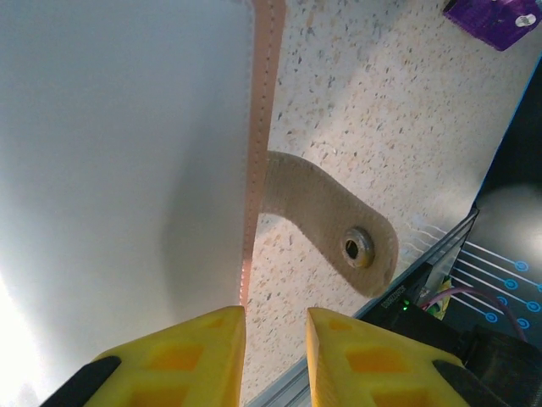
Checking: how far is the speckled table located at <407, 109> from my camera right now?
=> 184 millimetres.
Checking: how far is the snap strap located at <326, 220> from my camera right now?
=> 88 millimetres.
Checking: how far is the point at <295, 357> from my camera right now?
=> 216 millimetres.
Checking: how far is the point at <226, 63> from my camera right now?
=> 84 millimetres.
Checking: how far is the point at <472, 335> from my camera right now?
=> 291 millimetres.
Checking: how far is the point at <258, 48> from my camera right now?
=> 90 millimetres.
